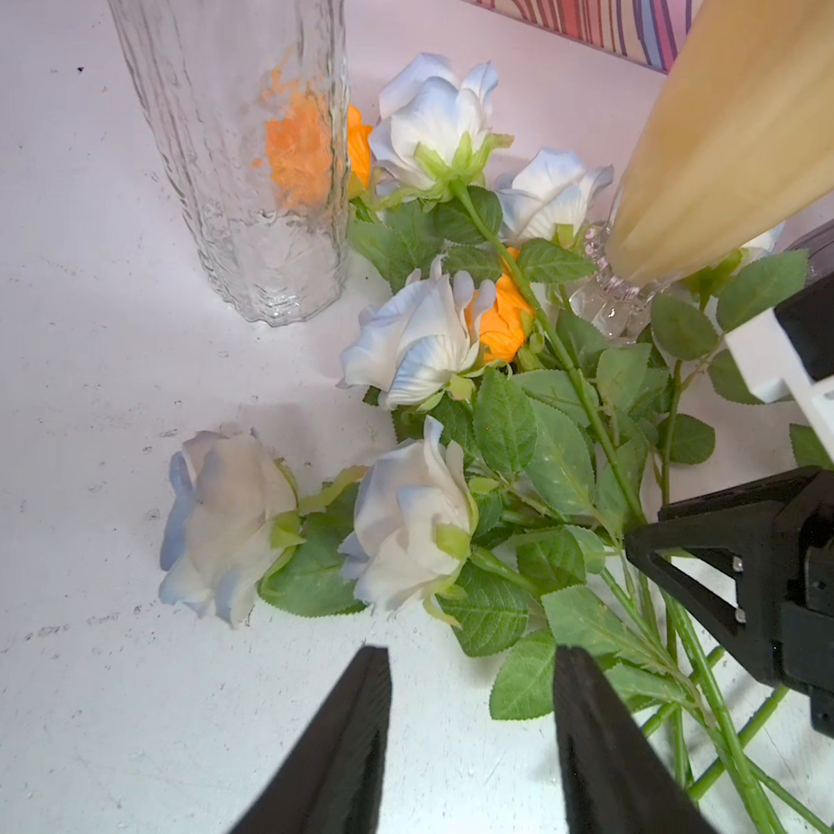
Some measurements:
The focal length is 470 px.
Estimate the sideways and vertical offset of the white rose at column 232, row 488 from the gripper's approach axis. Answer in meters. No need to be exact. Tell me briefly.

You'd move 0.09 m left and 0.02 m down.

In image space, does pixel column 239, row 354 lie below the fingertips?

No.

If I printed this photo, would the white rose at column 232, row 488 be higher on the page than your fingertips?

Yes.

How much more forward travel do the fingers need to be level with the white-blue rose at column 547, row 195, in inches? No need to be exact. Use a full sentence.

Depth-wise, along the approach, the white-blue rose at column 547, row 195 lies in front of the fingers by 10 in.

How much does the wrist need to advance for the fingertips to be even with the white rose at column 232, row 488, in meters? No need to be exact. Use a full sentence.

Along the tool axis, the white rose at column 232, row 488 sits beyond the tool tip by 0.09 m.

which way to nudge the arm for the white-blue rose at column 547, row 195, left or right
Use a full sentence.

From the hand's current position, the white-blue rose at column 547, row 195 is to the right.

